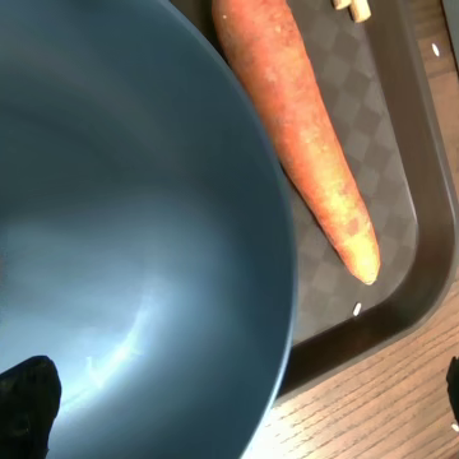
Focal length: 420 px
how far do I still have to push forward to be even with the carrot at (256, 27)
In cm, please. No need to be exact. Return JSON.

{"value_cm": 9}

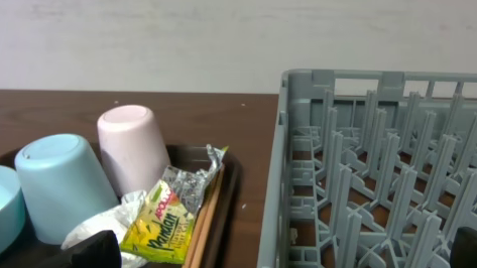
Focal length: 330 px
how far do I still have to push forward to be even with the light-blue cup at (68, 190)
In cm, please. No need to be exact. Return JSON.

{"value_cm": 17}

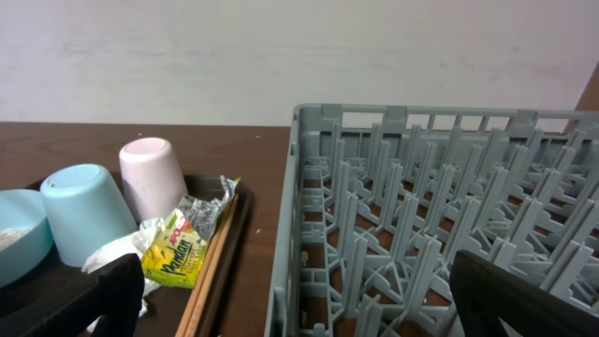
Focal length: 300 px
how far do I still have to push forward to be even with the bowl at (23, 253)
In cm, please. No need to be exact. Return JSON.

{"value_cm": 14}

